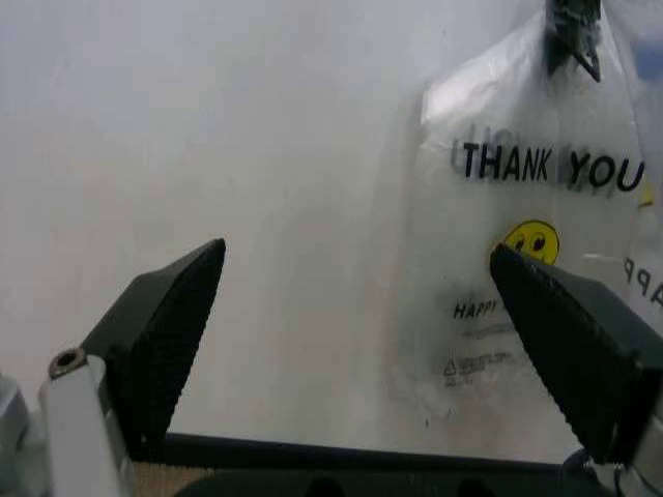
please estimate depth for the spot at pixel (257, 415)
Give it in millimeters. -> 573 millimeters
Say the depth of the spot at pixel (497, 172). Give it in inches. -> 16.0 inches
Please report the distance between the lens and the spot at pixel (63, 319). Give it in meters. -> 0.535 meters
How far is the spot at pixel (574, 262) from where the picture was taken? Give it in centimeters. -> 45.9 centimeters
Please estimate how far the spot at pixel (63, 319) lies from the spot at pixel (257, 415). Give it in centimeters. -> 33.1 centimeters
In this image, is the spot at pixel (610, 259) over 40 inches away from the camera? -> no
